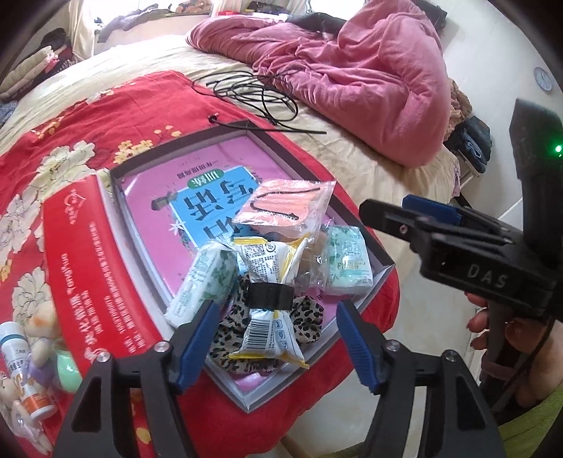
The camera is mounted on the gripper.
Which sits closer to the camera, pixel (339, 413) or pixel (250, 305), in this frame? pixel (250, 305)
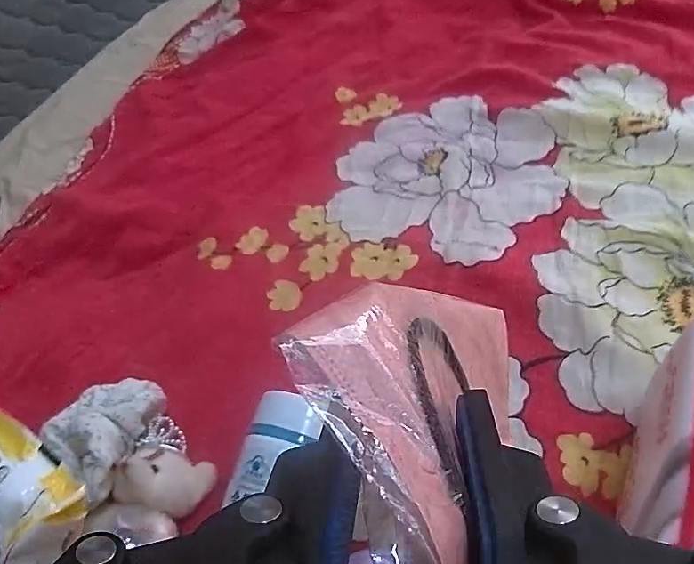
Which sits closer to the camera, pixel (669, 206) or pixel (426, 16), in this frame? pixel (669, 206)
